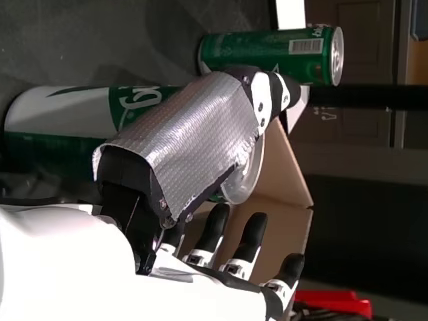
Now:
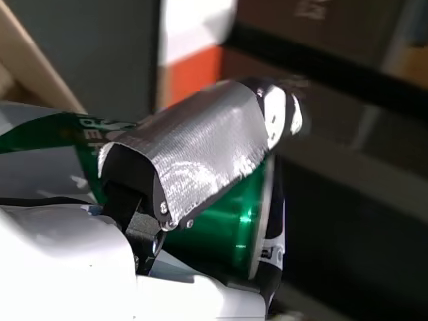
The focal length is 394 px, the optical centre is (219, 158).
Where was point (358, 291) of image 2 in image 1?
out of view
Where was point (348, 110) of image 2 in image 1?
[380, 115]
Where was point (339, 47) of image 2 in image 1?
[354, 63]
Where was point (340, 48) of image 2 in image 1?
[356, 64]
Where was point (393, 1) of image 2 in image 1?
[391, 10]
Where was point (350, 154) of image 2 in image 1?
[396, 153]
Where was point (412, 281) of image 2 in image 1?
out of view
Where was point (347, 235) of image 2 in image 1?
[417, 229]
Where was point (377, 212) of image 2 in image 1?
out of view
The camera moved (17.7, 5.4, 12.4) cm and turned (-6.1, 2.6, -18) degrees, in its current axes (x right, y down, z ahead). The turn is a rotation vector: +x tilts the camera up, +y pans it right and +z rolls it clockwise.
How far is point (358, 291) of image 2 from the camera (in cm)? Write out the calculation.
Match in image 1: out of view, so can't triangulate
Depth ≈ 248.6 cm
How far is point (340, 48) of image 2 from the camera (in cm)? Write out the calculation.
Match in image 1: (356, 64)
Lens distortion: small
Without the rotation = (356, 64) rotated by (6.1, -2.6, 18) degrees = (369, 66)
Parallax in x = 369 − 340 = 29 px
Pixels from centre = 369 − 219 = 150 px
Depth = (focal length × move right − pixels from centre × move ahead) ÷ parallax = (394 × 17.7 − 150 × 12.4) ÷ 29 = (6973.8 − 1860) ÷ 29 = 5113.8 ÷ 29 = 176.3 cm
